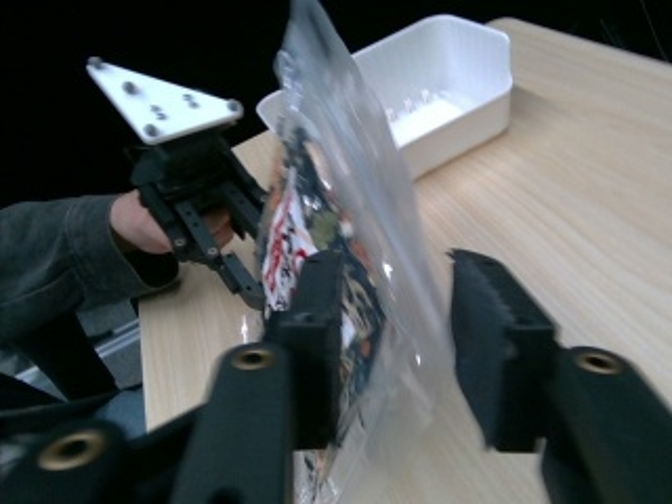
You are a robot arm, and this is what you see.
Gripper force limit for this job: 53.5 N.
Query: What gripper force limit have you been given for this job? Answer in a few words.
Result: 53.5 N
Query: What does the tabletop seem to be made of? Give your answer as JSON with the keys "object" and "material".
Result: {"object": "tabletop", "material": "wood or wood-effect laminate"}
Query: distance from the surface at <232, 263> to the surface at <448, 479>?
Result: 187mm or so.
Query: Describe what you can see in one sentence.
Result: A clear plastic bag with colourful patterned contents is upright in front of my black gripper fingers, while a person's hand holds another black gripper with a white triangular plate beside it, and a white container sits on the pale table behind.
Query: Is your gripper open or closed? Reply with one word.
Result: Open
